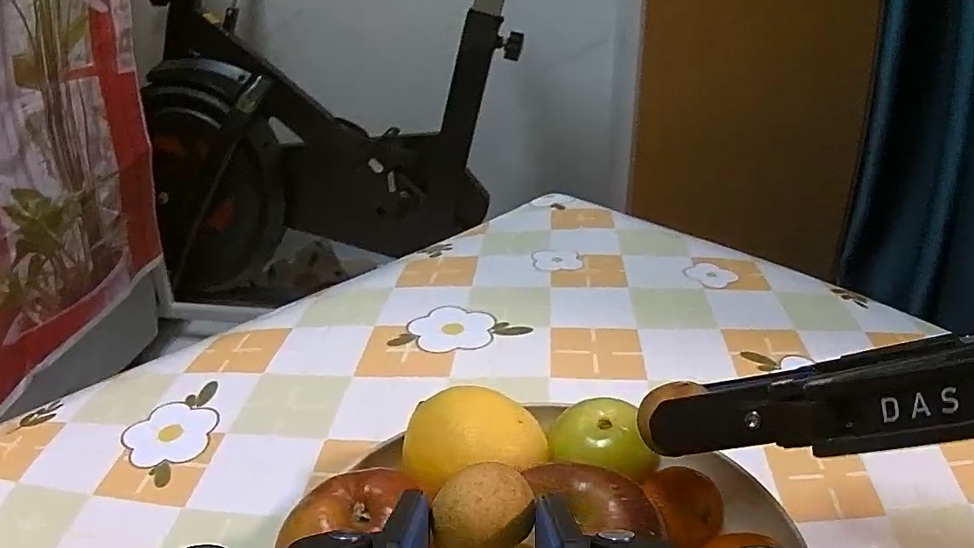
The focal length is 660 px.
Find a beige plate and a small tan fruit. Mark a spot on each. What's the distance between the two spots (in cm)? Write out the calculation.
Beige plate: at (751, 509), depth ≈ 22.8 cm
Small tan fruit: at (483, 509), depth ≈ 14.7 cm
Difference in the image plane ≈ 10.5 cm
Depth difference = 22.8 − 14.7 = 8.1 cm
Distance = √(difference in the image plane² + depth difference²) = √(10.5² + 8.1²) = 13.3 cm
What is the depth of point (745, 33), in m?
0.685
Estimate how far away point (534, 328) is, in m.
0.391
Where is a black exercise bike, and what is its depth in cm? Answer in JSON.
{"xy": [396, 193], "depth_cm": 112.4}
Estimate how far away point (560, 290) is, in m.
0.433
